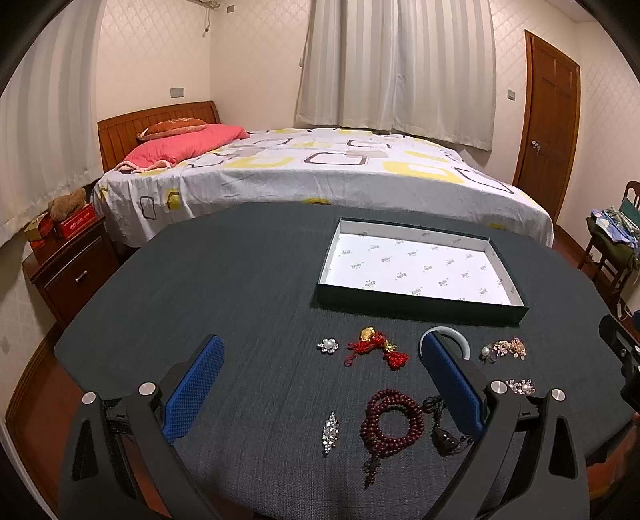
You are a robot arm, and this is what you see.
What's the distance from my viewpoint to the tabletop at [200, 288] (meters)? ~0.364 m
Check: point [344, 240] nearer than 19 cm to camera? no
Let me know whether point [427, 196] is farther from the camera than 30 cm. yes
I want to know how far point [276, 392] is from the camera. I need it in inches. ~9.2 in
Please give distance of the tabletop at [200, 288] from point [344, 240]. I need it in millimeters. ~281 mm
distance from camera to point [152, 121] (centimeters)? ~116.0 cm
